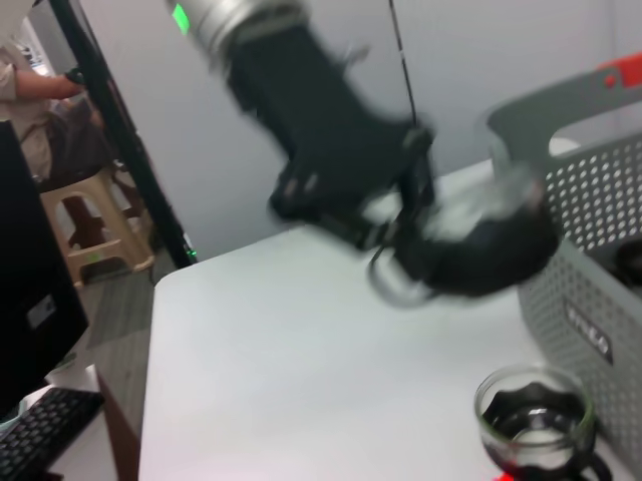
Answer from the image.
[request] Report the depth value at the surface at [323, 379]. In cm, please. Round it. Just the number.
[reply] 55
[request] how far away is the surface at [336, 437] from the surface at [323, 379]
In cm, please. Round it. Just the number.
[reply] 7
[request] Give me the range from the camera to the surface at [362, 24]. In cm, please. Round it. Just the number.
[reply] 82
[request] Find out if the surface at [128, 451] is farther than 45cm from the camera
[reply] Yes
